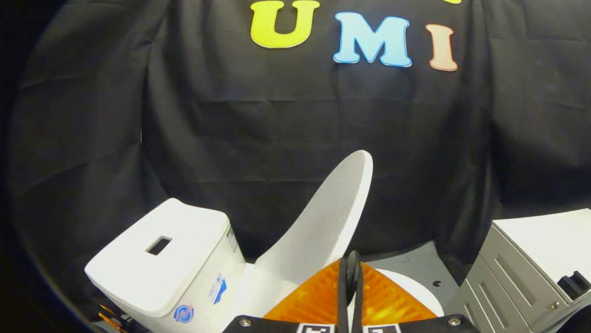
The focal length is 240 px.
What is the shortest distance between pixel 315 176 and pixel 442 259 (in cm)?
92.8

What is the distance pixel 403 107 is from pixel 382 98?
111 millimetres

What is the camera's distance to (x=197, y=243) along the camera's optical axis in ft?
1.338

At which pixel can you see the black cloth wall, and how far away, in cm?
(320, 131), 100.2 cm

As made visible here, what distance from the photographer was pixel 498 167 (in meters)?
0.847

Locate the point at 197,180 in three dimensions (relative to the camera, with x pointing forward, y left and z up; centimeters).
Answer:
(107.0, 47.8, -7.8)

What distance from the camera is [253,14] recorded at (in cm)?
91.2

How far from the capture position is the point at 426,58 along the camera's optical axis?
91.6 cm

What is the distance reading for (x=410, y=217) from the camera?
3.632 ft

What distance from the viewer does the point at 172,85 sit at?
0.974 meters

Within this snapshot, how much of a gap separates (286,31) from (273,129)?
53.2 centimetres

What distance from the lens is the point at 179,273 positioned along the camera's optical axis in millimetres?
314

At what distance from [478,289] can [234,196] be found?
1.041 metres

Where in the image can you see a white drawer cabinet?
(555,269)

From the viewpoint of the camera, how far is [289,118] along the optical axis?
995 mm

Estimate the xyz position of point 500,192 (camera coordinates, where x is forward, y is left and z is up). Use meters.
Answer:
(0.850, -1.007, -0.162)

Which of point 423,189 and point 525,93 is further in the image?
point 423,189

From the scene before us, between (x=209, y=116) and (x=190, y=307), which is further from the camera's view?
(x=209, y=116)
